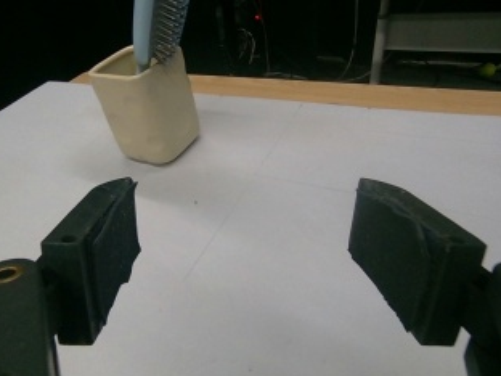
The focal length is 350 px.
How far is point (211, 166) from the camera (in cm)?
37.9
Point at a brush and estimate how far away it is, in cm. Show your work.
Location: (153, 28)
Edge pixels: (134, 36), (180, 36)
Size in pixels = 180 - 134 = 46 px
Actual size ~ 4.1 cm
Depth = focal length * actual size / size in pixels = 350 * 4.1 / 46 = 31.2 cm
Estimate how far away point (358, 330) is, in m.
0.220
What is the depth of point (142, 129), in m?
0.359
